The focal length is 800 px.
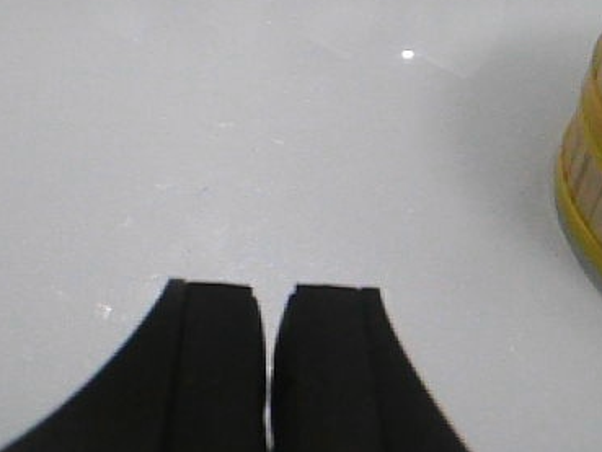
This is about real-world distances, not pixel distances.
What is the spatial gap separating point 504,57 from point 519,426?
0.278 meters

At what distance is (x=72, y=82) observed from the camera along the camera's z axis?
526mm

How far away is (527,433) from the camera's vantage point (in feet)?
1.216

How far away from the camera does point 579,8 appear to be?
595mm

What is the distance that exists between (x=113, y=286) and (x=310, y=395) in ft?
1.118

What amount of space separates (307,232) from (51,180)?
6.09 inches

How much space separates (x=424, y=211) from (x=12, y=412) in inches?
9.40

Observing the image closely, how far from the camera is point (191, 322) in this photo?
10.3cm

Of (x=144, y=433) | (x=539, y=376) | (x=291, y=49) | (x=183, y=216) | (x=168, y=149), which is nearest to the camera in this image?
(x=144, y=433)

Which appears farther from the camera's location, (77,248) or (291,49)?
(291,49)

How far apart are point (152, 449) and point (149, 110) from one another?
44.9 centimetres

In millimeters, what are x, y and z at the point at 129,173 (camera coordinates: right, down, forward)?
(-102, -31, 471)

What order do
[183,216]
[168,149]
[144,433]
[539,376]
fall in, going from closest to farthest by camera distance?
[144,433] < [539,376] < [183,216] < [168,149]

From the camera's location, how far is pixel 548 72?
1.785 ft

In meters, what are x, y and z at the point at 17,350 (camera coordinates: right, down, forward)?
(-0.138, 0.060, 0.391)

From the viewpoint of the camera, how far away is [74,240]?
436 mm

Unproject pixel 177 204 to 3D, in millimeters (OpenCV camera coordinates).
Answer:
(-71, -12, 456)

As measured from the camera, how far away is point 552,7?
23.47 inches

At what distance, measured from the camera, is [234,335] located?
0.101m

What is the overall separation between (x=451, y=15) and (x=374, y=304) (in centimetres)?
51.4

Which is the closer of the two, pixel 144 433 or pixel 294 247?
pixel 144 433

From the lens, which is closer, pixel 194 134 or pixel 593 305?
pixel 593 305

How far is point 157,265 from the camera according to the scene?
0.426m
